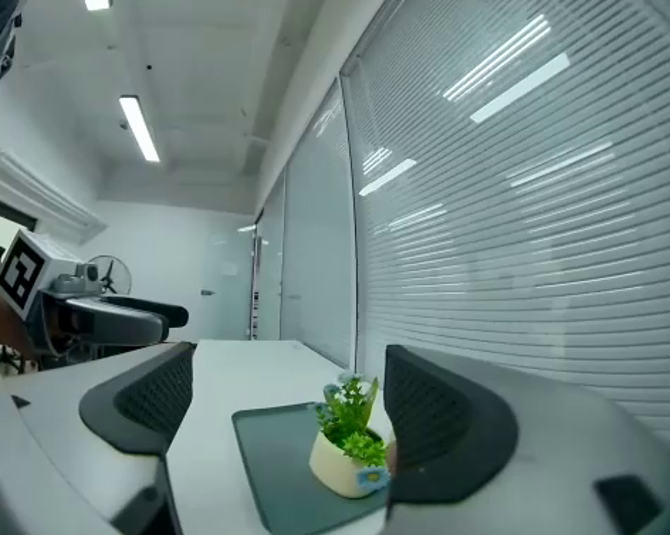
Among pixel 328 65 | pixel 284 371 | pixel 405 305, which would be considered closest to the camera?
pixel 405 305

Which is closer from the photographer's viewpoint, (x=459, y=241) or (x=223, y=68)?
(x=459, y=241)

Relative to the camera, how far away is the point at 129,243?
8.622ft

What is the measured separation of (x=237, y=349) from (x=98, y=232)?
3.845m

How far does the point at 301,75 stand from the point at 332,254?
1681 mm

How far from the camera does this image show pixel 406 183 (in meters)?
0.633

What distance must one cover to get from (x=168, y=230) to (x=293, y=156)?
9.218 ft

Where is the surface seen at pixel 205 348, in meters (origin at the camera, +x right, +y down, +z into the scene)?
(-0.623, 0.421, 0.925)

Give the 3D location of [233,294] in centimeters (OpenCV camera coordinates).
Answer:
(-173.6, 50.2, 346.5)

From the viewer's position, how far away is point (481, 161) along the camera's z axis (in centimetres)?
41.5

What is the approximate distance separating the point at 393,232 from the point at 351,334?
42.4 cm

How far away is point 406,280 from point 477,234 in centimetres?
25.3

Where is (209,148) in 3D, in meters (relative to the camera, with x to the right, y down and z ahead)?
(-1.921, -1.857, 2.667)

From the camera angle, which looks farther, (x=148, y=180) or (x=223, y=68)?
(x=148, y=180)

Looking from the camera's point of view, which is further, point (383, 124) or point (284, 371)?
point (284, 371)

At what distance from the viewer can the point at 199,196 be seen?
319.3 centimetres

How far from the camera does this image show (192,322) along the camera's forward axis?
122.42 inches

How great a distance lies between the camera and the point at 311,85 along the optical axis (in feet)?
4.070

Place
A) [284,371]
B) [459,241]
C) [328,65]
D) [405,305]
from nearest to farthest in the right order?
[459,241]
[405,305]
[284,371]
[328,65]

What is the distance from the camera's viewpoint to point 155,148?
5.904 feet

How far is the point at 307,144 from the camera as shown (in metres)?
1.380

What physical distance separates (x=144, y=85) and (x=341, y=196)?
2.667 m

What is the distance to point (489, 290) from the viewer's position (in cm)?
42.9
